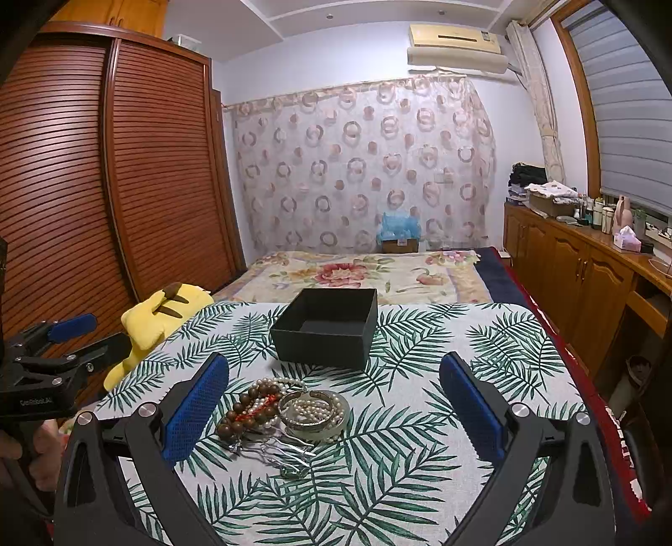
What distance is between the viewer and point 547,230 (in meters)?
1.226

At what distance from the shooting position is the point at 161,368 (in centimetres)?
35.6

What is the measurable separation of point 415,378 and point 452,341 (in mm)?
96

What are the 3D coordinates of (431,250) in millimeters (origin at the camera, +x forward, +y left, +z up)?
(2155, -850, 288)

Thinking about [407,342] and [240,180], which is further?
[240,180]

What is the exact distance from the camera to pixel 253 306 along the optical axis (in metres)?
0.529

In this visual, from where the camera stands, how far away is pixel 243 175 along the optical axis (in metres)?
2.219

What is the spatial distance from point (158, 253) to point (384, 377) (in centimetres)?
105.7

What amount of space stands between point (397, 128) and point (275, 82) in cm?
120.7

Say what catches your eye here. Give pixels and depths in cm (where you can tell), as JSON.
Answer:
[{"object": "bangle", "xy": [314, 410]}, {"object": "black box", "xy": [327, 325], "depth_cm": 43.2}]

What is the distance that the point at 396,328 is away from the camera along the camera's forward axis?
400 millimetres

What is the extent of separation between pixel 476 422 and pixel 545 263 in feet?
5.949

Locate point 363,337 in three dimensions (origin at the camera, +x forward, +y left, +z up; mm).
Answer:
(307, -35, -65)

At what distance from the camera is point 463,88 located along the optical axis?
4.980ft

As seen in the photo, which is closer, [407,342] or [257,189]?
[407,342]

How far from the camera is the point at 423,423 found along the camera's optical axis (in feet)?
0.770

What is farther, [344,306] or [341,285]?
[341,285]

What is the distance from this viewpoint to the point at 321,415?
0.246m
